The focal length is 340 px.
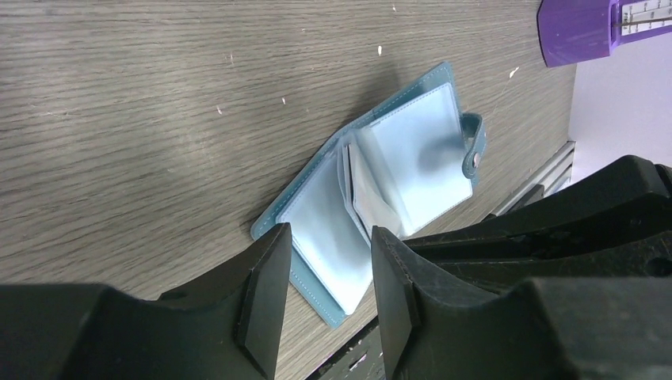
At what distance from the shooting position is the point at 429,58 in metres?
0.253

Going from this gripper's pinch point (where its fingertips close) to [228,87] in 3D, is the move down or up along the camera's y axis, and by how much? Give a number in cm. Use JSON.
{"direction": "up", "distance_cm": 6.4}

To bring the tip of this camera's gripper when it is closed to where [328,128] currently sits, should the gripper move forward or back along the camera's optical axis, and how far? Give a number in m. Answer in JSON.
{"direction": "forward", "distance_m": 0.045}

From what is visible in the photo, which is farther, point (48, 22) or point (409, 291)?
point (48, 22)

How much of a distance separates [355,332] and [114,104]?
8.24 inches

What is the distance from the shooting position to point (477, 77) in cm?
31.4

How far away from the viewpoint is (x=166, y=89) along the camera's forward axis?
0.131 m

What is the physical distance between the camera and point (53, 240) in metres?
0.115

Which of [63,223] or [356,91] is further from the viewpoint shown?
[356,91]

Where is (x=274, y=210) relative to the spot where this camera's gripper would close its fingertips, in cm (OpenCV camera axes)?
(-2.8, -0.8, 2.5)

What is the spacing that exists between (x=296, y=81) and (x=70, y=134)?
9.9 centimetres

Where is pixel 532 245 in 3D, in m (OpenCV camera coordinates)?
(0.092, 0.025, 0.159)

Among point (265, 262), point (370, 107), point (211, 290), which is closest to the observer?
point (211, 290)

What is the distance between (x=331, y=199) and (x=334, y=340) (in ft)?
0.347

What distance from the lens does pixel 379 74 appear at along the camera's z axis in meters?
0.217

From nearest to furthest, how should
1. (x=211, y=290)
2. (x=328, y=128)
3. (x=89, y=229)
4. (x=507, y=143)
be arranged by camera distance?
1. (x=211, y=290)
2. (x=89, y=229)
3. (x=328, y=128)
4. (x=507, y=143)

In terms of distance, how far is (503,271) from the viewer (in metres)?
0.152

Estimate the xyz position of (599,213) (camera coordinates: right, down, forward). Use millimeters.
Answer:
(108, 9, 138)

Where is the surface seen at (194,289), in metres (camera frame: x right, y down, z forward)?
(-0.033, 0.023, 0.079)

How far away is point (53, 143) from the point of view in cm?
11.0

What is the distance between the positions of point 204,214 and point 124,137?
45 mm

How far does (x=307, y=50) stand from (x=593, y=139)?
663 mm

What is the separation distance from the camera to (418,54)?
243 millimetres

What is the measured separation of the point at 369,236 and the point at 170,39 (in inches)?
5.78

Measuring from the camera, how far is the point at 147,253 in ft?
0.450

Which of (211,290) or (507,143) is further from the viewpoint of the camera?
(507,143)

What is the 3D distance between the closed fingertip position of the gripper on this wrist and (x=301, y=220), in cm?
3.9
